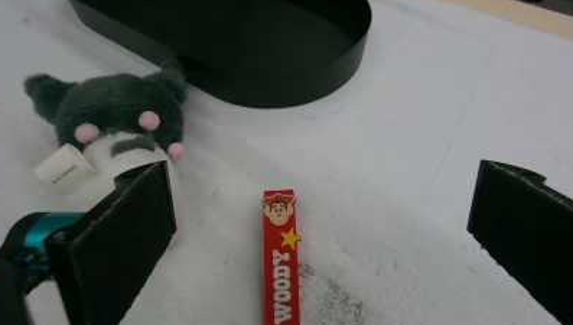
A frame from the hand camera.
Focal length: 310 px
How far does the point at x=205, y=230 sit from the point at x=328, y=7, in inches? Answer: 8.9 inches.
Looking at this photo, what's the depth of the flat red strip at pixel x=282, y=265, in inches? Answer: 6.0 inches.
how far the flat red strip at pixel x=282, y=265 from the point at x=511, y=45
Give it in inches. Answer: 10.5 inches.
What's the distance from my viewpoint to the point at x=502, y=67, in inches? Answer: 9.7 inches.
Which one is less deep in the scene, the point at x=328, y=7 or the point at x=64, y=262? Answer: The point at x=64, y=262.
Please give distance of the point at x=64, y=262 from the point at x=502, y=67. Give it in inches. Answer: 11.9 inches.
So how far away from us is the point at x=511, y=45 in this picture, in inches? Answer: 10.3 inches.
How far does the camera sit from the point at x=93, y=200, in inches? Answer: 4.9 inches.
